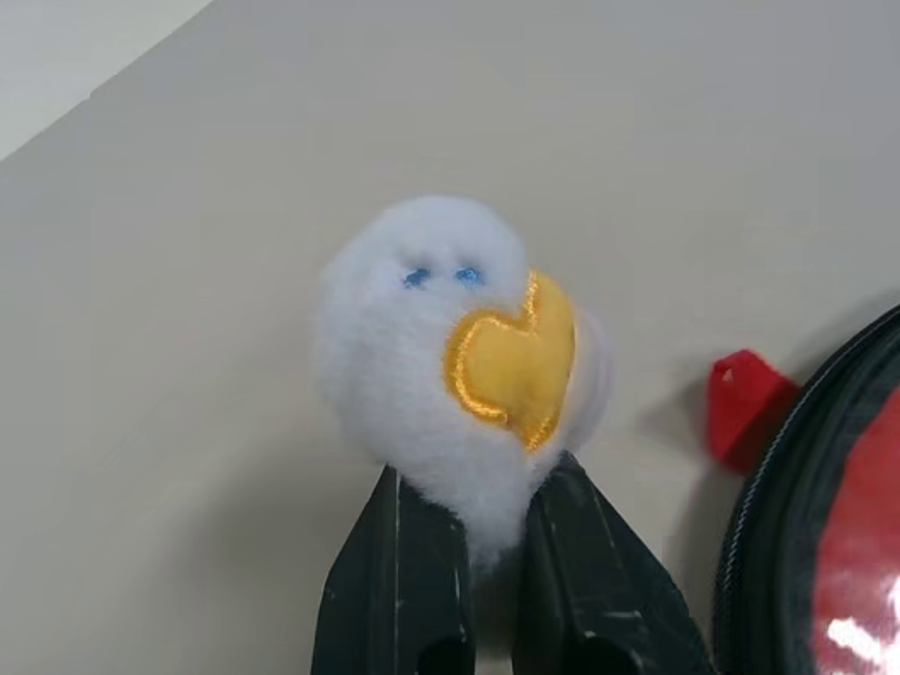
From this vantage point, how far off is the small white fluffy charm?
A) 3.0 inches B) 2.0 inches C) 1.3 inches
A) 3.0 inches
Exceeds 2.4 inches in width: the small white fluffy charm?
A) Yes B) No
B) No
